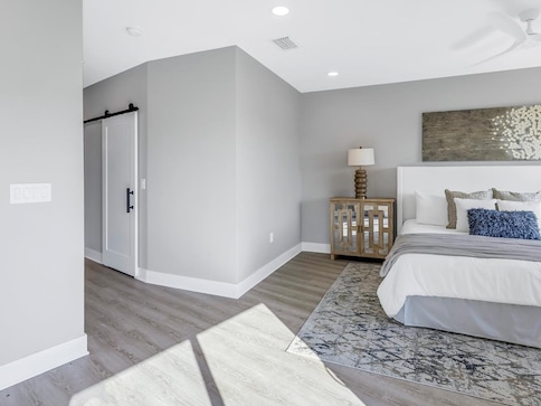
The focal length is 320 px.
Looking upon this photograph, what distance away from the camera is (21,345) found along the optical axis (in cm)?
205

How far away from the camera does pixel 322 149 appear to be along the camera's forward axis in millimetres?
5072

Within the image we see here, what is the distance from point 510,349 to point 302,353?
1.49 m

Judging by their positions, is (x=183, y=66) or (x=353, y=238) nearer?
(x=183, y=66)

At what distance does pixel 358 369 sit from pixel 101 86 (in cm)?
453

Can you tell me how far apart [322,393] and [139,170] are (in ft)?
10.1

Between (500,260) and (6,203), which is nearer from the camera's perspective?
(6,203)

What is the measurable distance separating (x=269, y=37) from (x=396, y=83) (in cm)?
240

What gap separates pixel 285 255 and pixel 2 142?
3.43 meters

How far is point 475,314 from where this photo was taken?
2.44 metres

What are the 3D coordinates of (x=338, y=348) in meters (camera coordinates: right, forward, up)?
(0.50, 2.37, -1.05)

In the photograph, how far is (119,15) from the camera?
2579 millimetres

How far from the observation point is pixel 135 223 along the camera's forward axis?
3907 mm

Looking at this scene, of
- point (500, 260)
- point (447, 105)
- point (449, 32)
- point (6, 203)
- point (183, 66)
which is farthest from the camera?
point (447, 105)

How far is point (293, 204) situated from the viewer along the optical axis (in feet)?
16.2

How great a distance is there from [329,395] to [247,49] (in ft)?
10.3

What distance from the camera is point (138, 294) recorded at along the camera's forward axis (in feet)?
11.3

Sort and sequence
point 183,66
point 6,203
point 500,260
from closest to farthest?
point 6,203 < point 500,260 < point 183,66

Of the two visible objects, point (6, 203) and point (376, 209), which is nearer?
point (6, 203)

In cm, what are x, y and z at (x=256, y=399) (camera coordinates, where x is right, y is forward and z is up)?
(-8, 186, -110)

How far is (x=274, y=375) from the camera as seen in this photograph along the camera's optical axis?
2072mm

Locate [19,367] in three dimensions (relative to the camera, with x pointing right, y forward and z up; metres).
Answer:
(-1.52, 2.03, -0.99)

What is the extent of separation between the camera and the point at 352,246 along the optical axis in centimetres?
458
